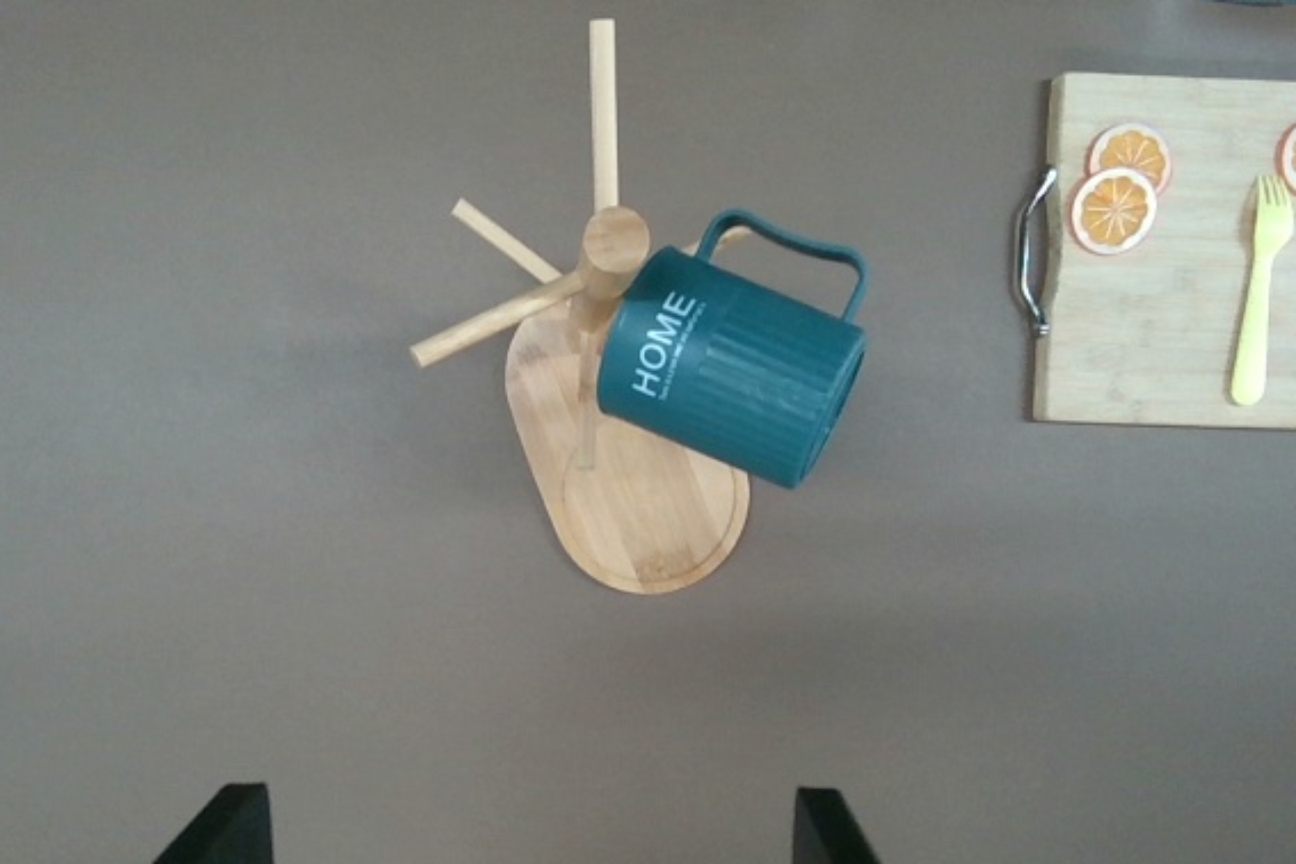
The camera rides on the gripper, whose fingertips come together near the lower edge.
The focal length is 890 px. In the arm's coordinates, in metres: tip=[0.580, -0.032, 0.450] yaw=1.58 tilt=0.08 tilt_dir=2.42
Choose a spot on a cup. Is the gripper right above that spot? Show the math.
Cup: at (721, 364)
Going straight down, the gripper lands at: (538, 579)
Error right in the image ≈ 0.076 m
Error up in the image ≈ 0.112 m
Image right, in the arm's axes = (cos(yaw), sin(yaw)) = (cos(1.58), sin(1.58)) = (-0.009, 1.000)
Image up, in the arm's axes = (-sin(yaw), cos(yaw)) = (-1.000, -0.009)
Move = error right × image right + error up × image up = 0.076 × (-0.009, 1.000) + 0.112 × (-1.000, -0.009) = (-0.113, 0.075) m
Target = tip + move = (0.580, -0.032) + (-0.113, 0.075) = (0.467, 0.043) m
Length of the move = √((-0.113)² + 0.075²) = 0.136 m
Lined up (within 0.02 m)? 0.136 ≥ 0.02, so no
